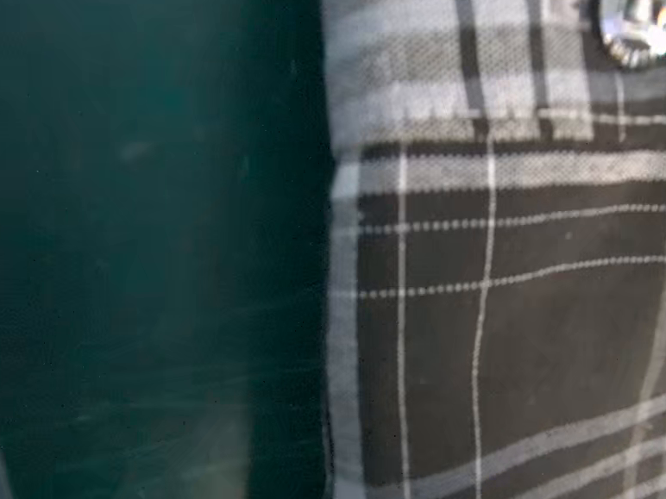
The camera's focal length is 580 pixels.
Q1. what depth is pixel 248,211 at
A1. It's about 87 mm away.

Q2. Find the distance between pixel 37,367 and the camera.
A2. It's about 79 mm away.

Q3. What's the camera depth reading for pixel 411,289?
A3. 73 mm or so.

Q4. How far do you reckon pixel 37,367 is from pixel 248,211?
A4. Looks like 31 mm.

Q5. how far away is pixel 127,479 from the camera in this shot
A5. Approximately 83 mm.

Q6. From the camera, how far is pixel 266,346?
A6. That's 89 mm.

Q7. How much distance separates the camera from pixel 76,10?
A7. I'd estimate 79 mm.

